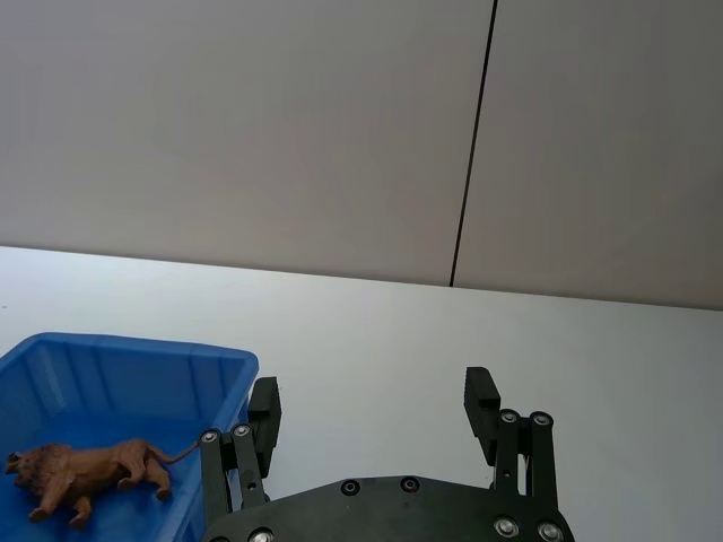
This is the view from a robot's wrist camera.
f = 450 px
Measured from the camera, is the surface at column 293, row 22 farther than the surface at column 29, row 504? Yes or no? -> yes
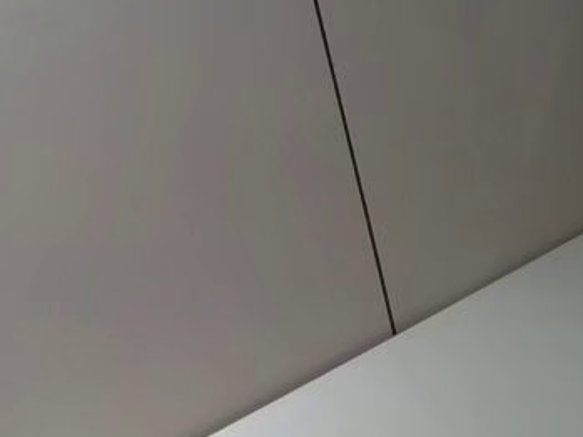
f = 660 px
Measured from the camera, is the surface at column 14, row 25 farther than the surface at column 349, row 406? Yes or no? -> no
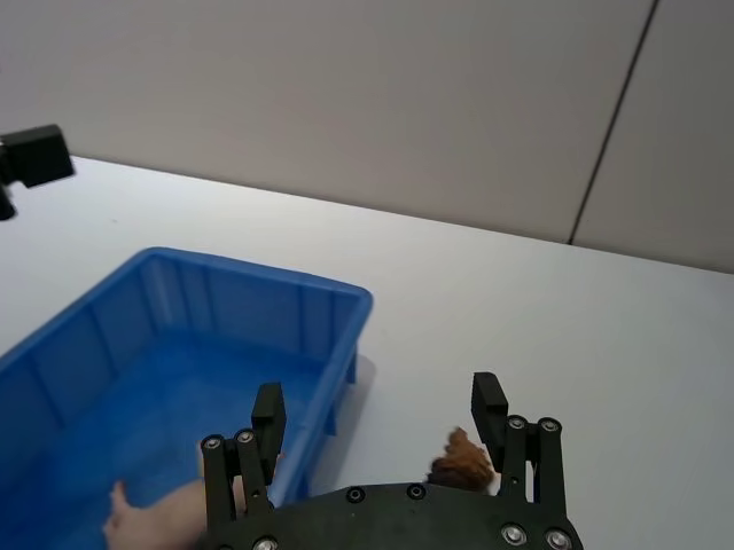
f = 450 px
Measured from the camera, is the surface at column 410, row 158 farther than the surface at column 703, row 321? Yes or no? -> yes
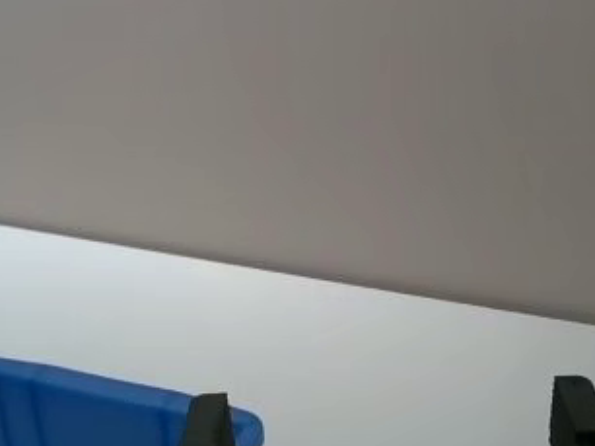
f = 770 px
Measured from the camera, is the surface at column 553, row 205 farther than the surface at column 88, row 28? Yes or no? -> no
